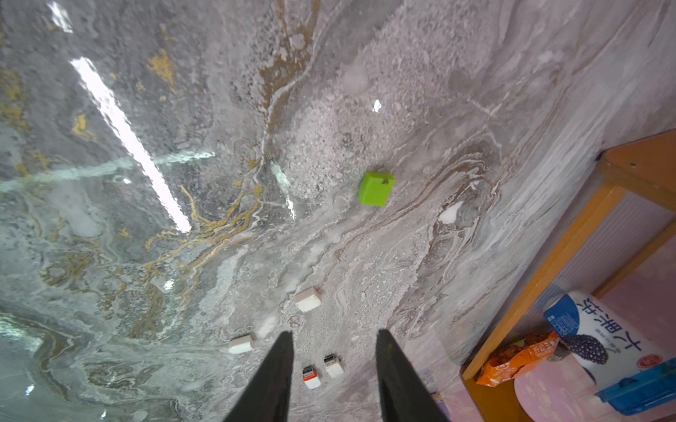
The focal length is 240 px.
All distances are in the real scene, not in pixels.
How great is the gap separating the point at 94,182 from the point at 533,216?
310 mm

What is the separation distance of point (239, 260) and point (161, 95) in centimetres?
9.5

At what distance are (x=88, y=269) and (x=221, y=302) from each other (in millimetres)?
76

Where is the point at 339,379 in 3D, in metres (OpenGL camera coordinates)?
(0.007, -0.237, -0.347)

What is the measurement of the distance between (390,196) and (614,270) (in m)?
0.411

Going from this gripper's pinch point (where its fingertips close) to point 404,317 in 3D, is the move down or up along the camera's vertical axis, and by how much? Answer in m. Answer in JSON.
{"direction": "down", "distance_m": 0.069}

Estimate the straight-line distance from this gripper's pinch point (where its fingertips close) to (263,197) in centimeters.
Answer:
7.7

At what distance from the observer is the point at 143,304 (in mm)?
154

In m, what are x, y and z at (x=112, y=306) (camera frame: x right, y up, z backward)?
(-0.139, -0.058, -0.148)

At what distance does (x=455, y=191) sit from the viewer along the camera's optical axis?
170 millimetres

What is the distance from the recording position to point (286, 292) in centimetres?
18.7

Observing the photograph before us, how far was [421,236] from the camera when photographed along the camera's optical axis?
190 mm

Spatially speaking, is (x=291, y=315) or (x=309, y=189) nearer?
(x=309, y=189)

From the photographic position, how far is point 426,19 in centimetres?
10.0

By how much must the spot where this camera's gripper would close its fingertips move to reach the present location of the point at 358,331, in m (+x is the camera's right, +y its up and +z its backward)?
(0.027, -0.080, -0.171)

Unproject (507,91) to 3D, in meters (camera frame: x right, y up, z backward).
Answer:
(0.096, 0.060, -0.132)

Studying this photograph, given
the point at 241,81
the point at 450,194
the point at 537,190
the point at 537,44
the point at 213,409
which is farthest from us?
the point at 213,409

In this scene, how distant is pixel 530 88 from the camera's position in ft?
0.440

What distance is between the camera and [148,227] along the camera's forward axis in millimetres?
122

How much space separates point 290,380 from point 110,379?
0.690 feet

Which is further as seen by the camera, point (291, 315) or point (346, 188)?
point (291, 315)

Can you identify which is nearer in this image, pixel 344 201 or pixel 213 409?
pixel 344 201

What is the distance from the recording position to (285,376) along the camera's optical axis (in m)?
0.078

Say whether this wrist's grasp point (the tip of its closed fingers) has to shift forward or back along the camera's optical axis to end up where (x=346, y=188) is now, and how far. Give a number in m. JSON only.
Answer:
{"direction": "forward", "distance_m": 0.047}

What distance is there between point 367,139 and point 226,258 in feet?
0.359

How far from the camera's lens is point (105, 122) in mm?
91

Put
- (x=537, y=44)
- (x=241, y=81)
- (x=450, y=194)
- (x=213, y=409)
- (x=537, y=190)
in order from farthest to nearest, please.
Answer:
1. (x=213, y=409)
2. (x=537, y=190)
3. (x=450, y=194)
4. (x=537, y=44)
5. (x=241, y=81)
